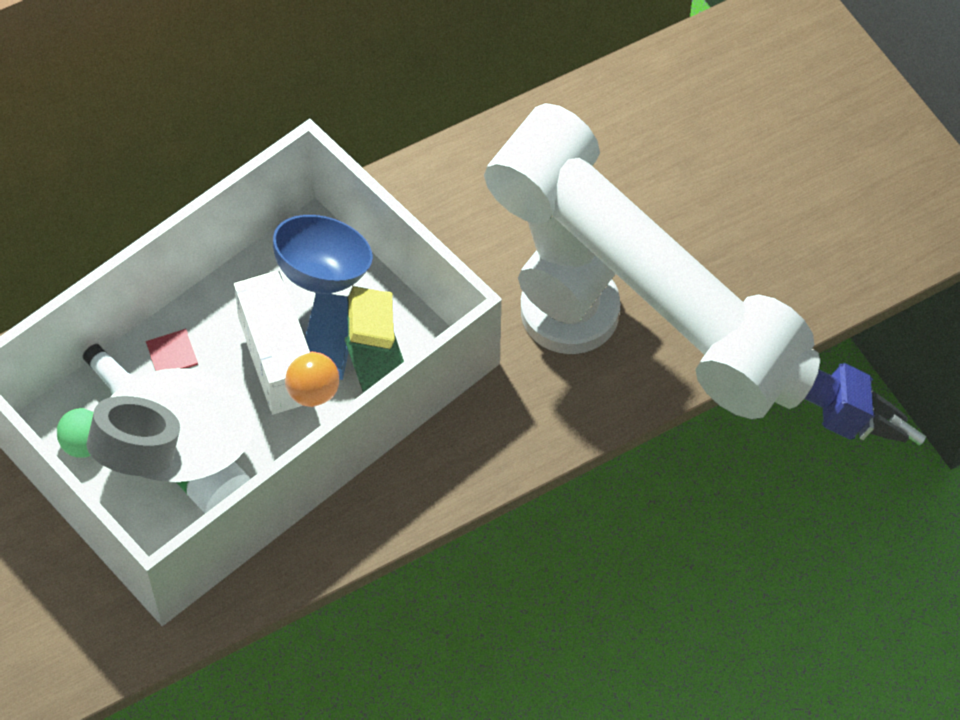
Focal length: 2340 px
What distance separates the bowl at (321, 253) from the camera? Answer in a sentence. I'd say 3.26m.
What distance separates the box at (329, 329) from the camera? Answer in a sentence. I'd say 3.27m.
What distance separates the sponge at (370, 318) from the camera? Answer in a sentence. I'd say 3.17m.
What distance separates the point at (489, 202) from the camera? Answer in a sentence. I'd say 3.42m.
